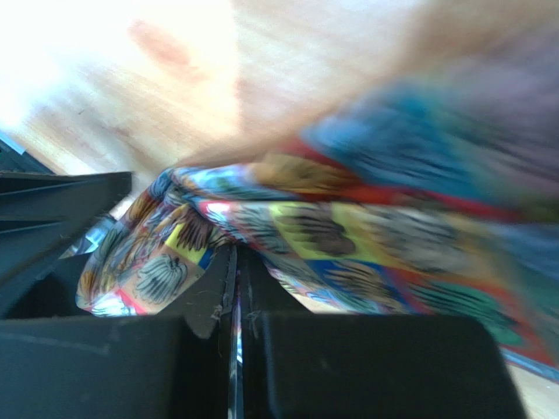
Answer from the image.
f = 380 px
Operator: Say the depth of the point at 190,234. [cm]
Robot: I'd say 12.9 cm.
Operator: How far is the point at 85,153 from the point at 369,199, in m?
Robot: Somewhere around 0.193 m.
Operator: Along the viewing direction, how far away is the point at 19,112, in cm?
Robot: 24.4 cm from the camera.
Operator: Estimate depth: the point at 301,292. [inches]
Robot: Looks like 5.6 in.
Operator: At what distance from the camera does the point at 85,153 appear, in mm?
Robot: Looks like 213 mm.
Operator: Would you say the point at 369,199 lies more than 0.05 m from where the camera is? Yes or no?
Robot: Yes
